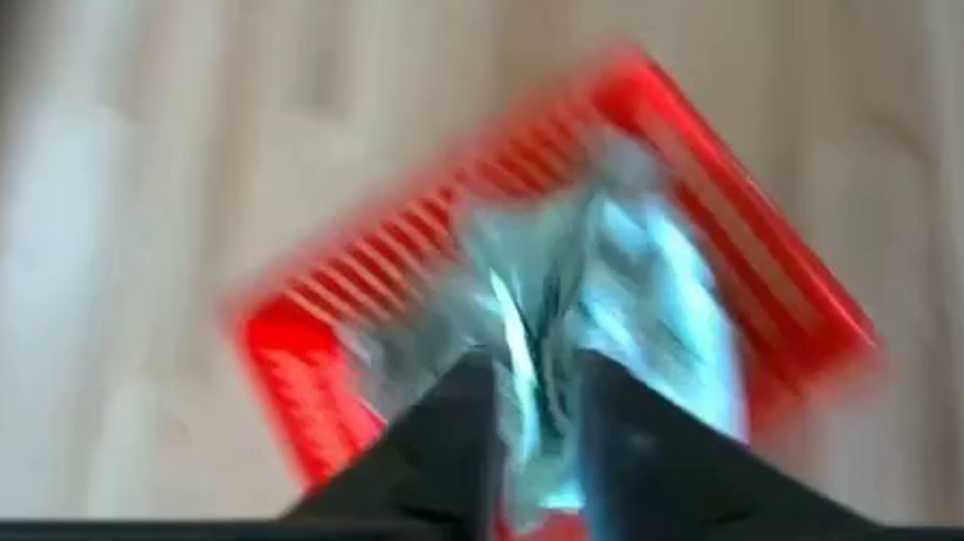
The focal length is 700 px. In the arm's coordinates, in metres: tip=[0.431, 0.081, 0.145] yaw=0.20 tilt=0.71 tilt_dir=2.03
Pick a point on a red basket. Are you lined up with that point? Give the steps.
Red basket: pixel (352, 281)
Where the gripper would land if it went straight down: (600, 451)
Error right in the image ≈ -0.076 m
Error up in the image ≈ 0.053 m
Image right, in the arm's axes = (cos(yaw), sin(yaw)) = (cos(0.20), sin(0.20)) = (0.980, 0.199)
Image up, in the arm's axes = (-sin(yaw), cos(yaw)) = (-0.199, 0.980)
Move = error right * image right + error up * image up = -0.076 * (0.980, 0.199) + 0.053 * (-0.199, 0.980) = (-0.085, 0.037) m
Goal = tip + move = (0.431, 0.081) + (-0.085, 0.037) = (0.346, 0.118) m
Distance to move = sqrt((-0.085)^2 + 0.037^2) = 0.093 m
Lined up (within 0.02 m)? 0.093 >= 0.02, so no
